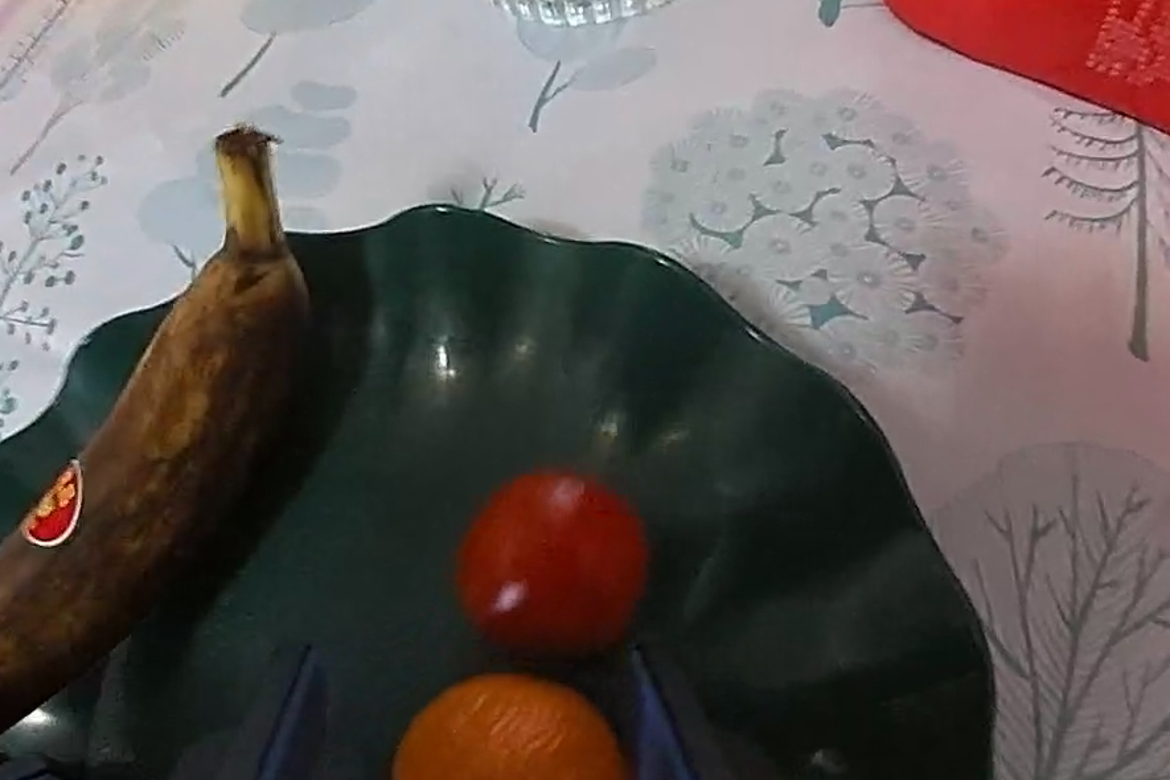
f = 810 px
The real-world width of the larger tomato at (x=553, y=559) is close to 3.1 cm.
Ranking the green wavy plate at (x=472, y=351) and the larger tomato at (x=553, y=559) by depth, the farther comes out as the green wavy plate.
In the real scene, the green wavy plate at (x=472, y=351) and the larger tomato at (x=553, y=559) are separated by 5.3 cm, point to point.
